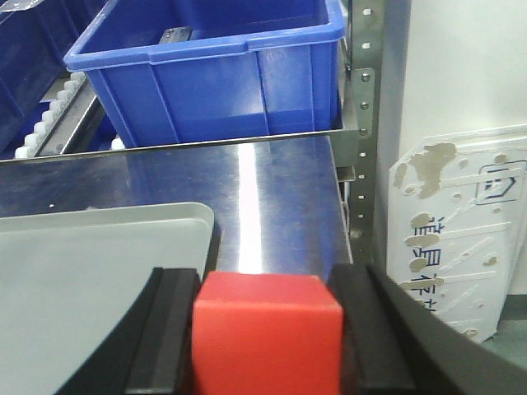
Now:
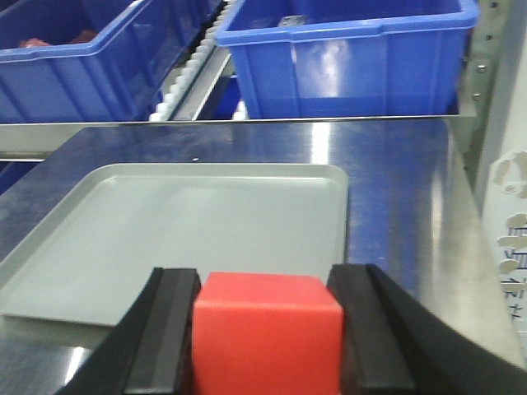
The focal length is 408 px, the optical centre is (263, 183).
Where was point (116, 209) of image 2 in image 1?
out of view
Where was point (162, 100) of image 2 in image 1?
[32, 131]
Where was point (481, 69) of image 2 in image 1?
[364, 78]
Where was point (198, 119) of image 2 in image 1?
[66, 153]
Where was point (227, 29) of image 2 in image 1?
[79, 51]
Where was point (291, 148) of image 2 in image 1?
[165, 181]
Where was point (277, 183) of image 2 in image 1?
[142, 229]
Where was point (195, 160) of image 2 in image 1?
[50, 207]
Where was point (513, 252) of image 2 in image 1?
[421, 250]
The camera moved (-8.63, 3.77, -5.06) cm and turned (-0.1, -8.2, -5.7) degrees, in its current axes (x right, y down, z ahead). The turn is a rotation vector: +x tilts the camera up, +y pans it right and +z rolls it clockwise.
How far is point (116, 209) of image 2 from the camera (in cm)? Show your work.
Same point in image 1: out of view, so can't triangulate
Estimated depth ≈ 53.7 cm
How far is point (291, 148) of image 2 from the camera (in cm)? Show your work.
Same point in image 1: (165, 181)
Lens distortion: small
Without the rotation = (165, 181) rotated by (0.1, 8.2, 5.7) degrees = (226, 174)
Disparity in x = 226 − 291 = -65 px
Pixels from centre = 226 − 263 = -37 px
Depth = (focal length × move right − pixels from centre × move ahead) / disparity = (408 × (-8.63) − (-37) × (-5.06)) / (-65) = (-3521.04 − 187.22) / (-65) = -3708.26 / (-65) = 57.1 cm
